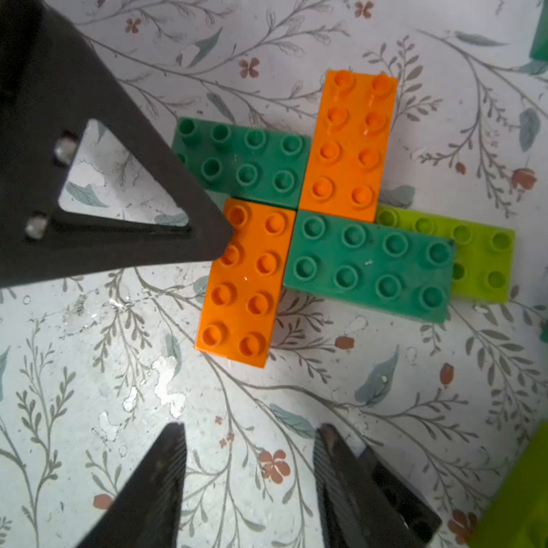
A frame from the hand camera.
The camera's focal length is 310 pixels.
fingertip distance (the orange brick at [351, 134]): 12.6 centimeters
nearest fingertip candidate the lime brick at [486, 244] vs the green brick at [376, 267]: the green brick
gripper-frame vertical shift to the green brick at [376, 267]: up: 3.0 centimeters
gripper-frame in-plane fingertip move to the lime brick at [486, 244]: right: 10.8 centimeters, up: 3.4 centimeters
